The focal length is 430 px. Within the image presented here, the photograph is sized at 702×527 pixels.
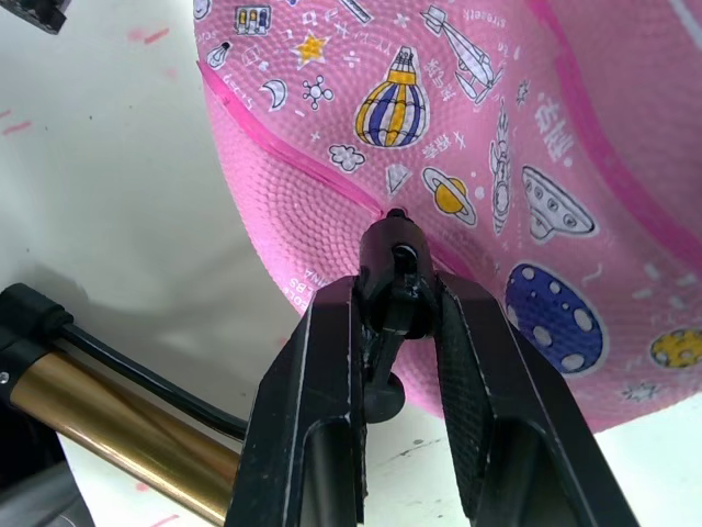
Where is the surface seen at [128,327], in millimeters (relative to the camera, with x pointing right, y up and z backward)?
(-110, -34, -209)

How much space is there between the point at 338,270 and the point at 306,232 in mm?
14

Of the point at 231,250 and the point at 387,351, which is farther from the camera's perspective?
the point at 231,250

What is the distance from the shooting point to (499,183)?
112 mm

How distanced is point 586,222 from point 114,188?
21.3cm

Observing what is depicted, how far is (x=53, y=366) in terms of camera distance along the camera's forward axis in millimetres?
201

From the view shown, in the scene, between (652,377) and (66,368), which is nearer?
(652,377)

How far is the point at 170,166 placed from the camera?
0.695ft

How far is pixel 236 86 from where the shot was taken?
0.353 feet

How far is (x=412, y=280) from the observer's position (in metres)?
0.089

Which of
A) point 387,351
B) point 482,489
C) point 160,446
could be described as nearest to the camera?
point 482,489

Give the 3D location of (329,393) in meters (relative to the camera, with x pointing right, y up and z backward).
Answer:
(-0.003, -0.020, -0.062)

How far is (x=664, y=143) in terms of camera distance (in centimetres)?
6.7

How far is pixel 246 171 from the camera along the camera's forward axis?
11.6 centimetres

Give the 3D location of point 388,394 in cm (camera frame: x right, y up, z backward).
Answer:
(0.9, -3.1, -9.9)

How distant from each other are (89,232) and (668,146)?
0.234m

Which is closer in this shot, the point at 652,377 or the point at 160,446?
the point at 652,377

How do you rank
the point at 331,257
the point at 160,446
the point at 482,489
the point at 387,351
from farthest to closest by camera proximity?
the point at 160,446, the point at 331,257, the point at 387,351, the point at 482,489

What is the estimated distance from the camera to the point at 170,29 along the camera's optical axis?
215mm

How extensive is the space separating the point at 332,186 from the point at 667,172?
0.074m

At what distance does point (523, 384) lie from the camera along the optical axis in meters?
0.063

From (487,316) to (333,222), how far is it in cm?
5.5

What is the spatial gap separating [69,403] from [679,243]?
23.6cm
